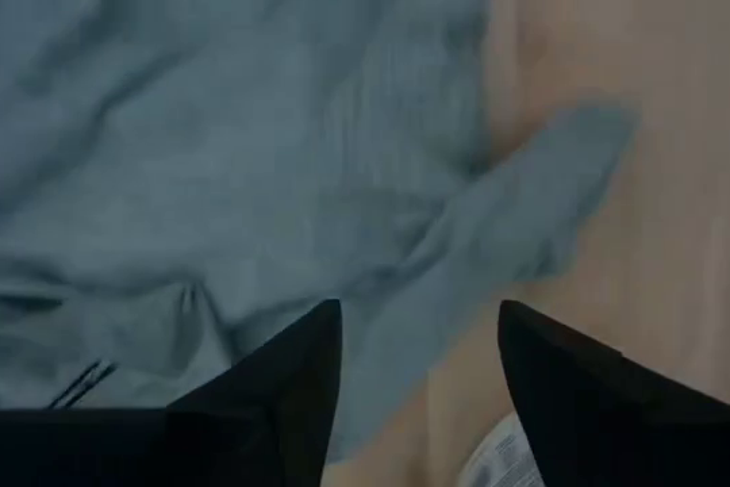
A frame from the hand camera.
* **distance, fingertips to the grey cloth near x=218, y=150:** 0.154 metres
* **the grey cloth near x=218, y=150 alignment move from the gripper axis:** left by 0.093 metres / up by 0.027 metres
